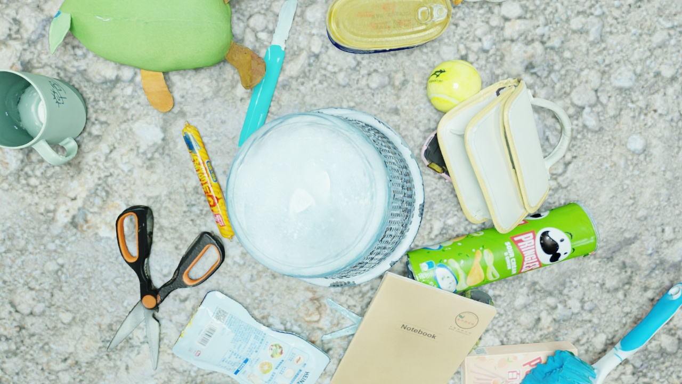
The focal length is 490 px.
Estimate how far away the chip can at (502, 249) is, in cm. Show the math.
Edges: (411, 278), (595, 222)
Real size across the view ≈ 24.7 cm
Size in the image = √((595 − 411)² + (278 − 222)²) = 192 px
Distance from the camera = focal length × real size ÷ size in the image = 490 × 24.7 ÷ 192 = 63.0 cm
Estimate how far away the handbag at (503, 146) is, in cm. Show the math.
Edges: (453, 186), (567, 114)
Real size across the view ≈ 16.3 cm
Size in the image = √((567 − 453)² + (186 − 114)²) = 135 px
Distance from the camera = focal length × real size ÷ size in the image = 490 × 16.3 ÷ 135 = 59.2 cm
